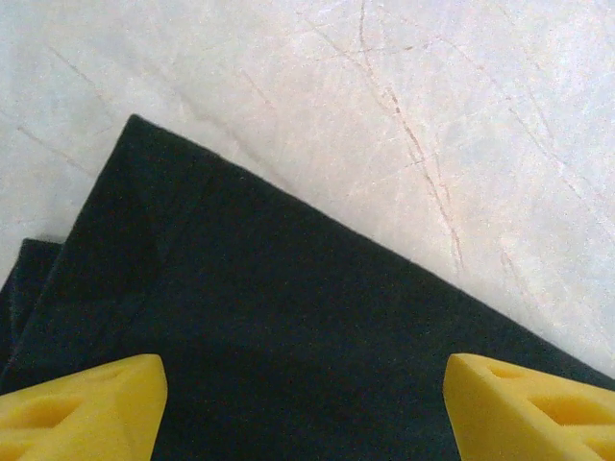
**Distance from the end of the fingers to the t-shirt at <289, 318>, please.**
Looks like 31 mm.

